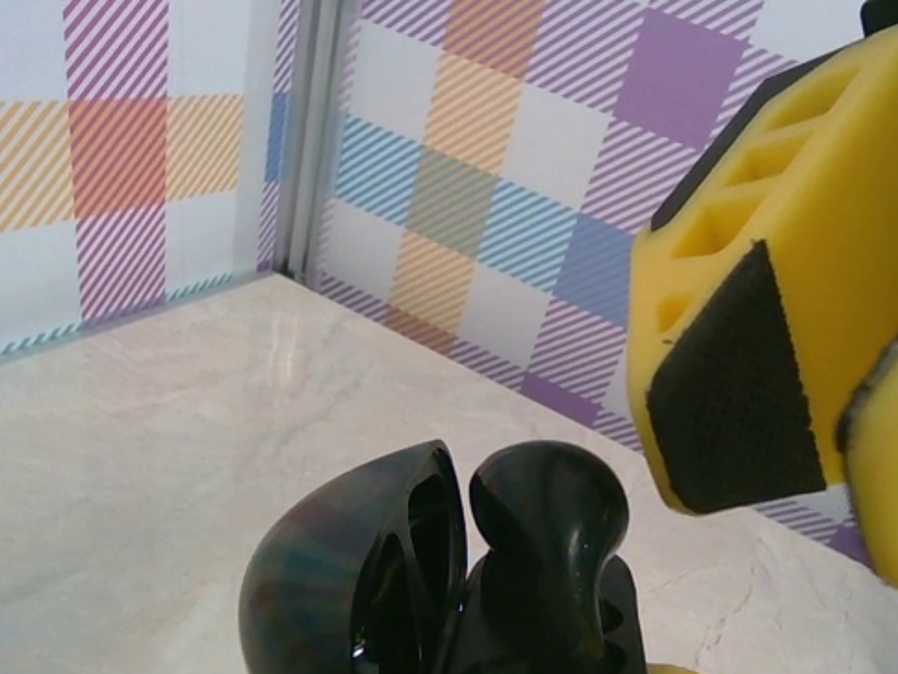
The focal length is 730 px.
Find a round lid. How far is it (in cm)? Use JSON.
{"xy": [353, 582], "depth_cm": 5.8}
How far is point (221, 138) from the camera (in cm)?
66.1
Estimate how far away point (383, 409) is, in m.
0.61
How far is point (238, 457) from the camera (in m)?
0.51
